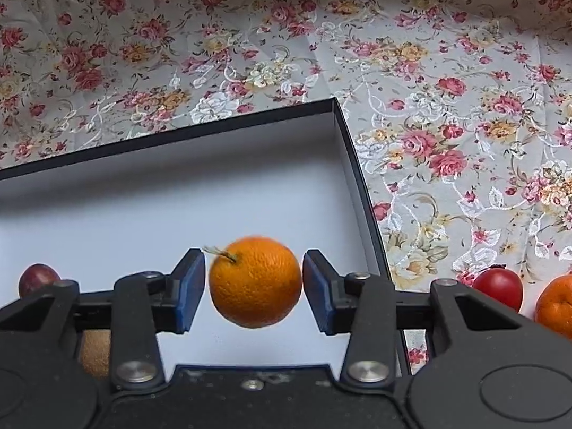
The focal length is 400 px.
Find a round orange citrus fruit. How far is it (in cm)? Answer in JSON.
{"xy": [254, 278], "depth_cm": 11.5}
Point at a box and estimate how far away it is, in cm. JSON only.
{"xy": [104, 214], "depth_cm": 28.8}
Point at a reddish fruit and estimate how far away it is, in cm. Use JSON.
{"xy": [496, 281], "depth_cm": 18.2}
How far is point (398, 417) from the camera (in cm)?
4.4
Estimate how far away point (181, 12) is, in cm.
40.2
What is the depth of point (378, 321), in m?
0.07
